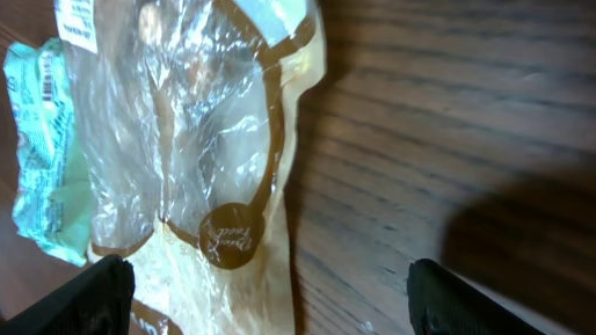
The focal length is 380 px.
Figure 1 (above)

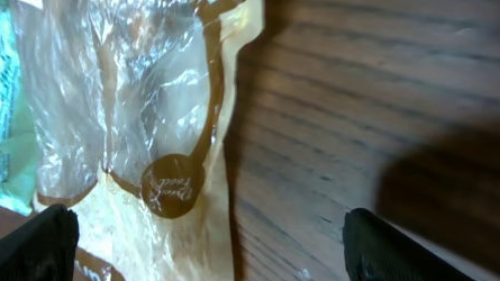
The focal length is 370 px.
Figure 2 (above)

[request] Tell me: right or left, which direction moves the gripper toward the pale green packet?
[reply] Left.
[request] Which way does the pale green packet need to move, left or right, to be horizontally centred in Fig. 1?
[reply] Right.
